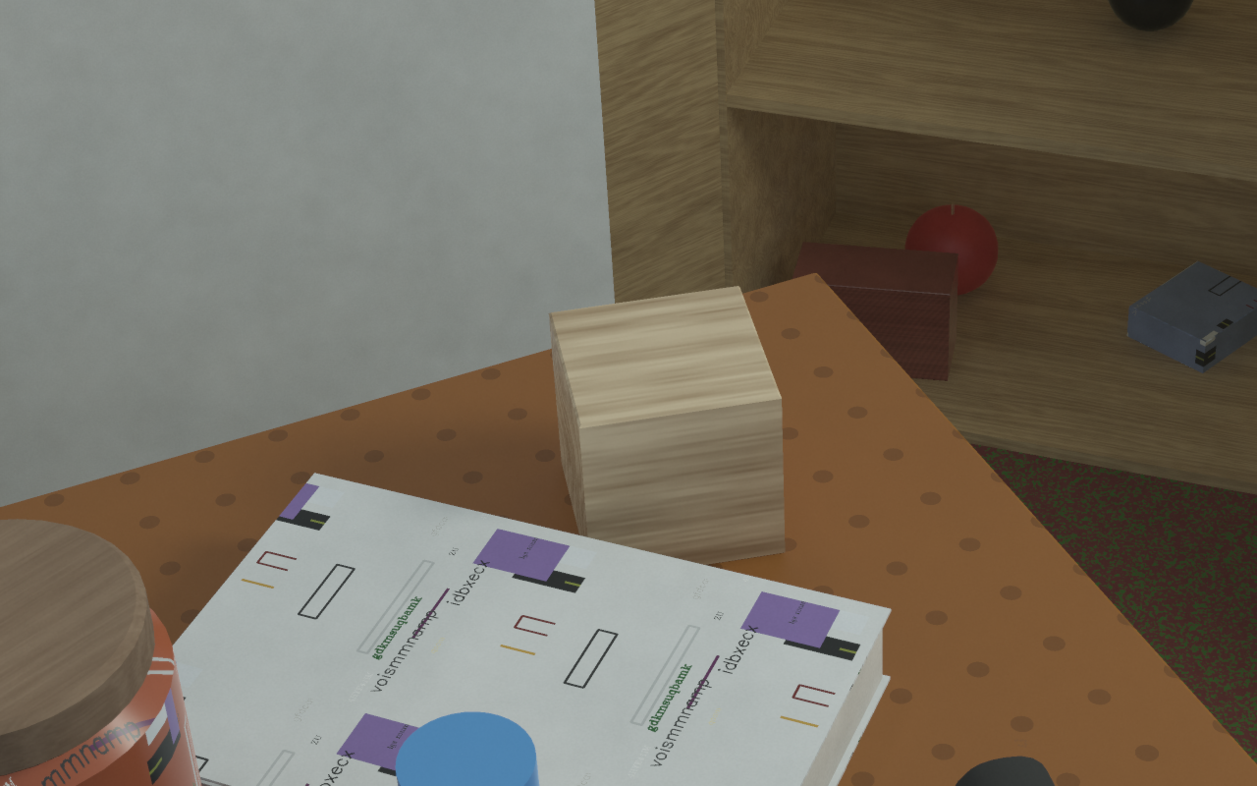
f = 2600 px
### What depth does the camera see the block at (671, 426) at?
about 769mm

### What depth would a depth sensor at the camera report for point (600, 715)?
about 713mm

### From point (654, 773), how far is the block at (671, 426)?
about 118mm

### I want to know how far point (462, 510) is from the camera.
about 788mm

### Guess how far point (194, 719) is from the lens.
about 720mm

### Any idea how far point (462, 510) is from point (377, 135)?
about 354mm

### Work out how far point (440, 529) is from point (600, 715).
about 97mm

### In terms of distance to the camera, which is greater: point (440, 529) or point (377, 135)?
point (377, 135)

